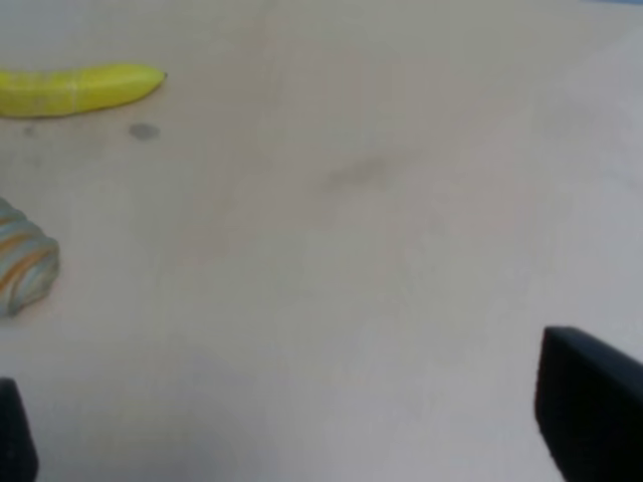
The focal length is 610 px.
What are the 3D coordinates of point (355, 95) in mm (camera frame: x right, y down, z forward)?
(24, -134, 524)

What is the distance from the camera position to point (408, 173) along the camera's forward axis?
0.475 meters

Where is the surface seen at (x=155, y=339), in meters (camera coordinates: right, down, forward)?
(-0.111, 0.056, 0.399)

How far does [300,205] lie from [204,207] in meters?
0.072

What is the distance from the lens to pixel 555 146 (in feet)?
1.600

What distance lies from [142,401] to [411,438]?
163 millimetres

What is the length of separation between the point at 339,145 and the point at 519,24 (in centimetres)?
22.2

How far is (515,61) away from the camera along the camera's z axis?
54.3 cm

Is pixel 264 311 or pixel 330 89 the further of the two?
pixel 330 89

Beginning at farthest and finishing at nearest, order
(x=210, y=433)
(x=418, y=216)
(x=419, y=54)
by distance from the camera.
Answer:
1. (x=419, y=54)
2. (x=418, y=216)
3. (x=210, y=433)

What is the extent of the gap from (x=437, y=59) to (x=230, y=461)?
38.0cm

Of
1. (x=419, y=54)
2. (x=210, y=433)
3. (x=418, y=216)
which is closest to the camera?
(x=210, y=433)

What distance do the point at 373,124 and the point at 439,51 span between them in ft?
0.353

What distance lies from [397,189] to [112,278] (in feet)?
0.707

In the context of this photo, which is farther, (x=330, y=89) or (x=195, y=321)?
(x=330, y=89)

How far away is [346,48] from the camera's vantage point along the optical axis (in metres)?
0.558

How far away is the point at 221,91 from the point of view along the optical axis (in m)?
0.529

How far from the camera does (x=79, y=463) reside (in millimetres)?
356

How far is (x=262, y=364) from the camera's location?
38.9 centimetres

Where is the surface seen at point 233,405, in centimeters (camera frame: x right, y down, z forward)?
(-5.7, 9.2, 37.4)

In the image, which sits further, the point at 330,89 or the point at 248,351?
the point at 330,89

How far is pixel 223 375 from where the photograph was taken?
0.385 metres

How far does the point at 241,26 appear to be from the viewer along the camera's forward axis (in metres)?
0.578
